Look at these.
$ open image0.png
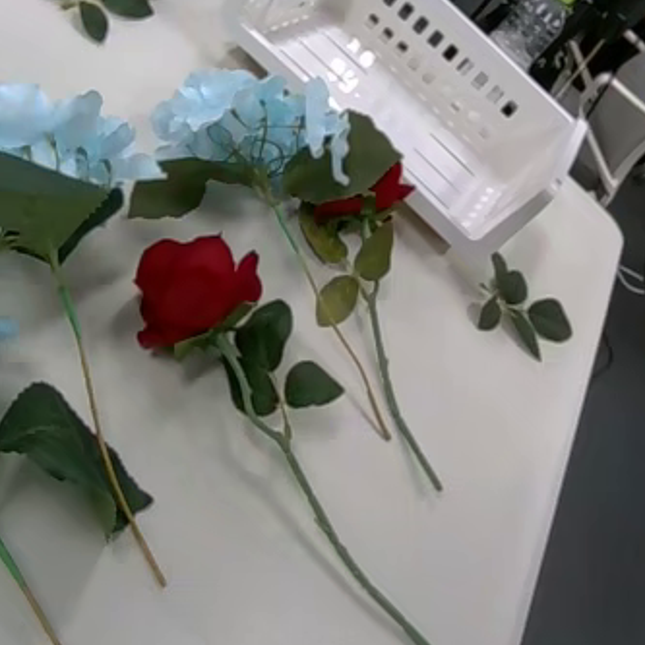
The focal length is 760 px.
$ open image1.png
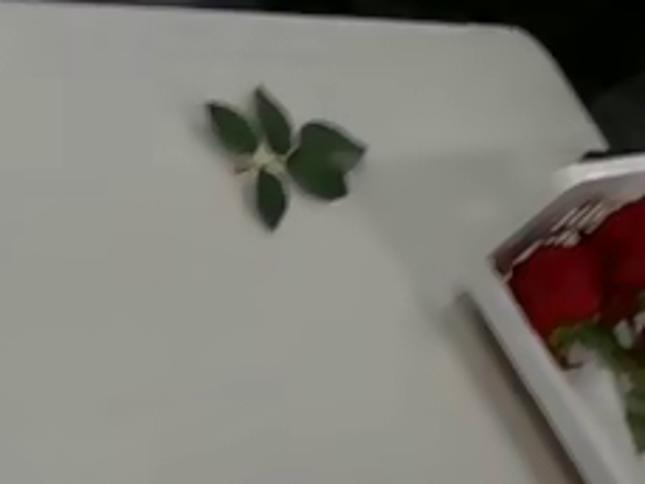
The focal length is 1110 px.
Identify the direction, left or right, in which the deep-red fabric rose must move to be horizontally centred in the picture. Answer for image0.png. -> Right.
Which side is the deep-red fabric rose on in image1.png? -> Right.
